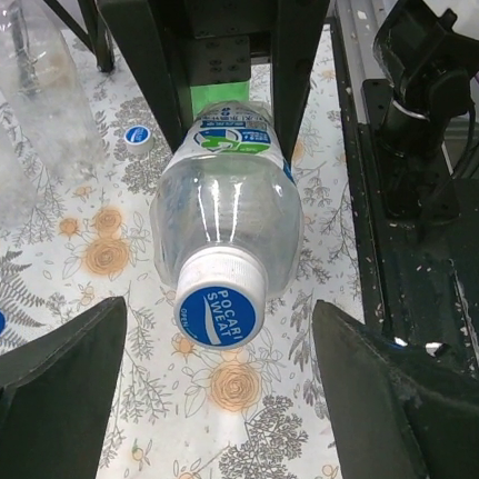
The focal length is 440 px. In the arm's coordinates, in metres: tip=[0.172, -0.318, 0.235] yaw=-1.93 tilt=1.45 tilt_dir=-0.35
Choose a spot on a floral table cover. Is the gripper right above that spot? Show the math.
Floral table cover: pixel (218, 436)
Going straight down, the gripper lands at: (219, 310)
Error right in the image ≈ -0.015 m
Error up in the image ≈ -0.002 m
Image right, in the arm's axes = (cos(yaw), sin(yaw)) = (cos(-1.93), sin(-1.93)) = (-0.352, -0.936)
Image up, in the arm's axes = (-sin(yaw), cos(yaw)) = (0.936, -0.352)
Move = error right * image right + error up * image up = -0.015 * (-0.352, -0.936) + (-0.002) * (0.936, -0.352) = (0.003, 0.015) m
Goal = tip + move = (0.172, -0.318) + (0.003, 0.015) = (0.175, -0.303) m
Length of the move = sqrt(0.003^2 + 0.015^2) = 0.015 m
Lined up (within 0.02 m)? 0.015 < 0.02, so yes
